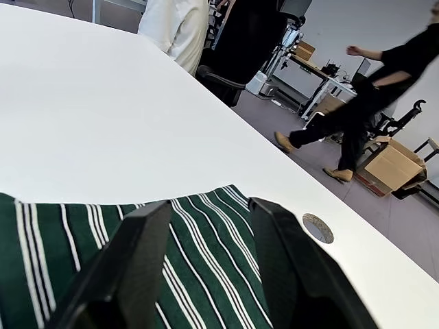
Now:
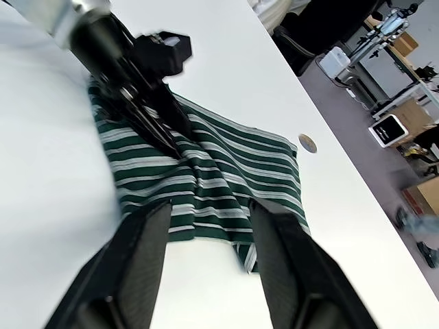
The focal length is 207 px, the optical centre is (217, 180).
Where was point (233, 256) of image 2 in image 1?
out of view
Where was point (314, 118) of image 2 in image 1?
[290, 175]
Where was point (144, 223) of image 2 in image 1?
on the gripper
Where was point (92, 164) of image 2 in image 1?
out of view
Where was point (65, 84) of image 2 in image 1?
out of view
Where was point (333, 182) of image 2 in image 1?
[359, 270]
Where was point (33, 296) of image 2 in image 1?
out of view
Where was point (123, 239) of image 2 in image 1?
on the gripper
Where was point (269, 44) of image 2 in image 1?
[201, 97]
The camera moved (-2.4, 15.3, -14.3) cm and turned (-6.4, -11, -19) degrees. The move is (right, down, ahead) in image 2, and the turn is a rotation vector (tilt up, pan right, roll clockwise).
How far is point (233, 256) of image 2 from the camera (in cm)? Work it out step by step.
Match in image 1: out of view, so can't triangulate
Depth by eye ≈ 22.3 cm
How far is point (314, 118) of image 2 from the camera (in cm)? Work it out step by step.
Match in image 1: (290, 175)
Lens distortion: small
With the camera's turn undone = (290, 175) rotated by (6.4, 11, 19) degrees = (339, 184)
Parallax in y = 184 - 118 = 66 px
Pixels from centre = 184 - 180 = 4 px
Depth = (focal length * move down - pixels from centre * move ahead) / parallax = (207 * 15.3 - 4 * (-14.3)) / 66 = (3167.1 - (-57.2)) / 66 = 3224.3 / 66 = 48.9 cm
